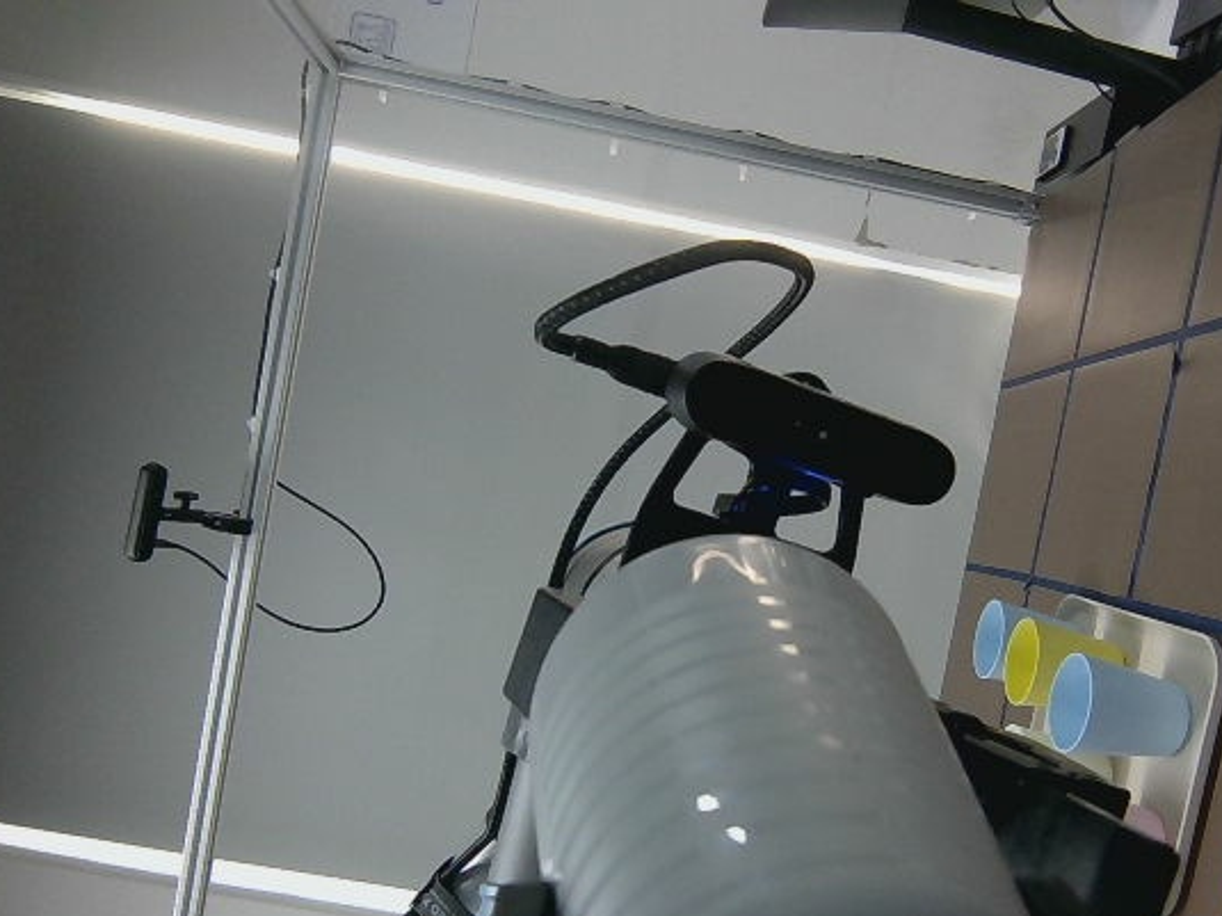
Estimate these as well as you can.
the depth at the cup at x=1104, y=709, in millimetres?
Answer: 775 mm.
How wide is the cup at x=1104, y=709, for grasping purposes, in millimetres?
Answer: 63 mm.
